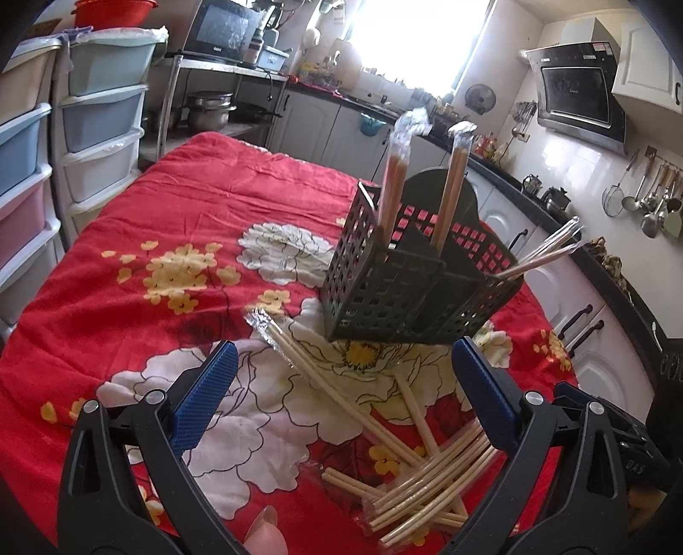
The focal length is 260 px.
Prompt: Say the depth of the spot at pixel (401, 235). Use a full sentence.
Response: The distance between the lens and the spot at pixel (401, 235) is 24.2cm.

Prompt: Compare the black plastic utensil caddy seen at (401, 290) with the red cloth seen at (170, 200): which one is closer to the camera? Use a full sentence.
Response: Comparing the black plastic utensil caddy seen at (401, 290) and the red cloth seen at (170, 200), the smaller distance from the camera belongs to the black plastic utensil caddy.

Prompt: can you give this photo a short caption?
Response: wrapped chopsticks and a dark holder on a red floral cloth in a home kitchen.

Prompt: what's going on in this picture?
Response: a gripper with two blue pads is held over a red flowery cloth where a dark basket holds some wrapped sticks and more lie in a loose pile, with kitchen cabinets and a bright window behind.

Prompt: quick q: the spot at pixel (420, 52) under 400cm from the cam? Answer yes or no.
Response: yes

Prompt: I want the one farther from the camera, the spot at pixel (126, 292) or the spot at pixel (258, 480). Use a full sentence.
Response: Of the spot at pixel (126, 292) and the spot at pixel (258, 480), the more remote from the camera is the spot at pixel (126, 292).

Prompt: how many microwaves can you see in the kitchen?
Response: there's one, on the metal rack at the back left.

